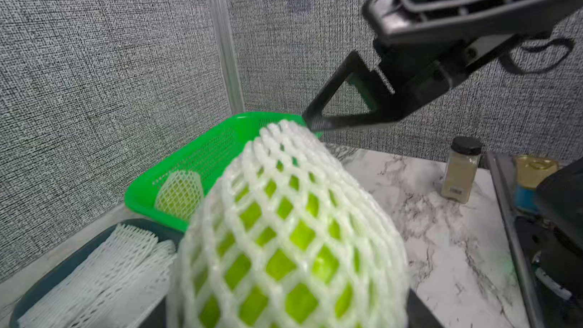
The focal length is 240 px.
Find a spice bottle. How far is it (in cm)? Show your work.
Position in the image: (465, 149)
Opposite edges: (454, 199), (468, 137)
Size in pixels = sqrt((468 - 454)**2 + (199 - 137)**2) = 64 px
Actual size ~ 10.8 cm
Distance = focal length * actual size / size in pixels = 240 * 10.8 / 64 = 40.5 cm
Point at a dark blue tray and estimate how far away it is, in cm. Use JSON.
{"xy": [166, 234], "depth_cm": 35.2}
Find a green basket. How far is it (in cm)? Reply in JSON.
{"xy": [209, 153], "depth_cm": 55.8}
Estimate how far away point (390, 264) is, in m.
0.062
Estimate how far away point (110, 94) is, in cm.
53.7
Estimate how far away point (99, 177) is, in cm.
53.3
